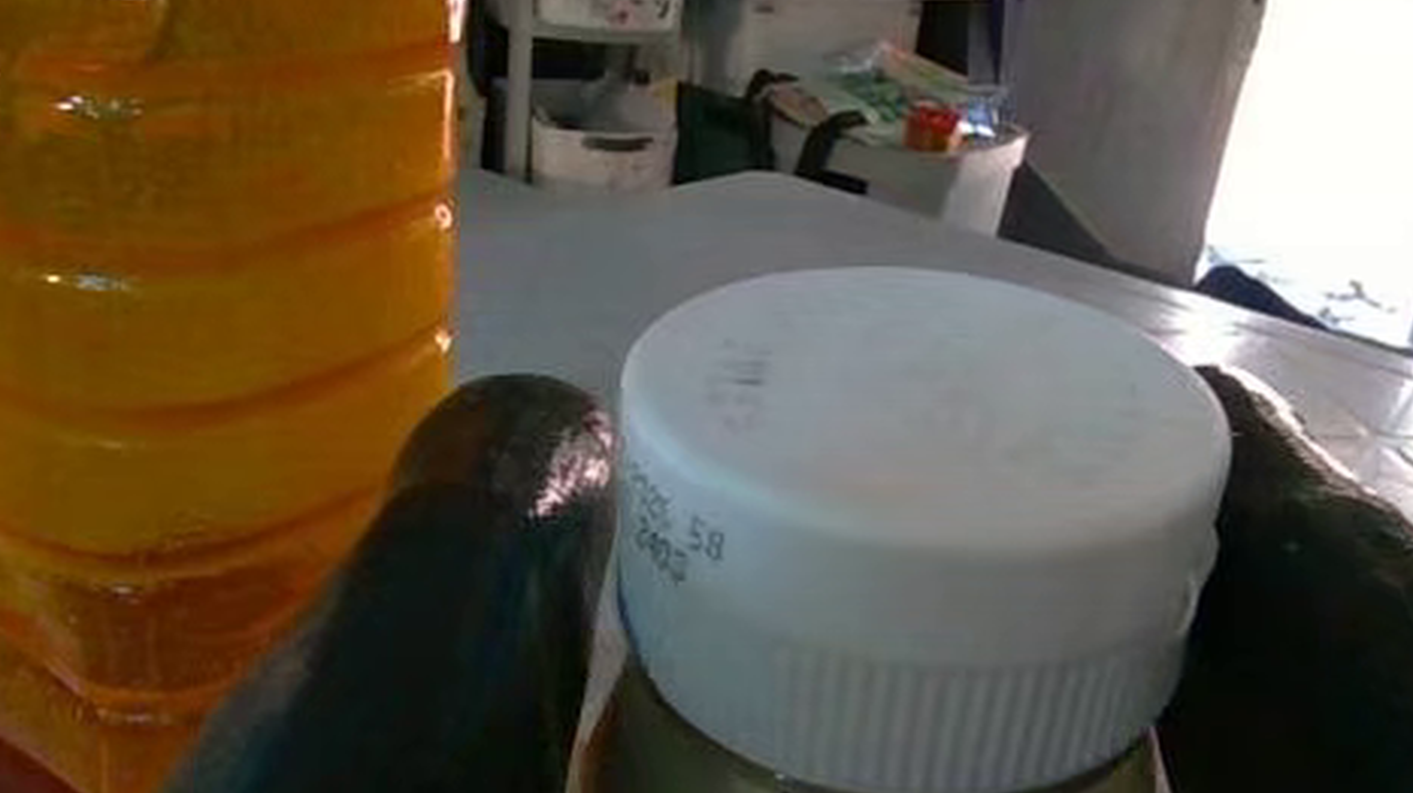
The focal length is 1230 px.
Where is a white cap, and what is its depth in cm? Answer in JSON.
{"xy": [918, 494], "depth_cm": 6.4}
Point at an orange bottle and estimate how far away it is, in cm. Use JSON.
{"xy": [131, 7], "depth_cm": 10.8}
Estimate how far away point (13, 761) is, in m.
0.145
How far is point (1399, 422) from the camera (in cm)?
48.6
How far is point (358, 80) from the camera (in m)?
0.123
